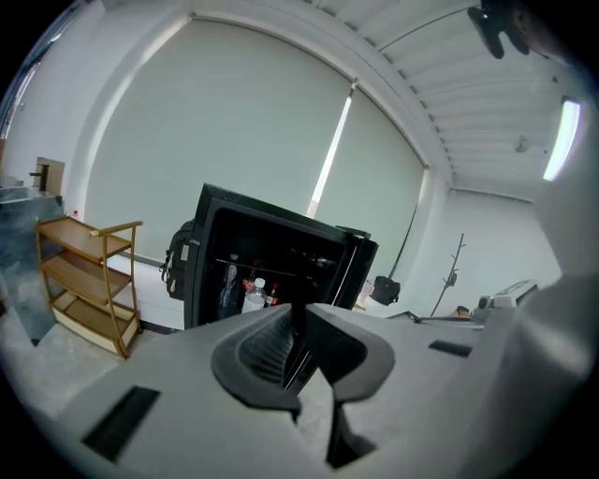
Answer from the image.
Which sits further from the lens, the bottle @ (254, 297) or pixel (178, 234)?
Pixel (178, 234)
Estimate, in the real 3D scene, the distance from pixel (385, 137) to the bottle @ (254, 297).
Approx. 2.019 m
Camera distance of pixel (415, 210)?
Approx. 1.877 m
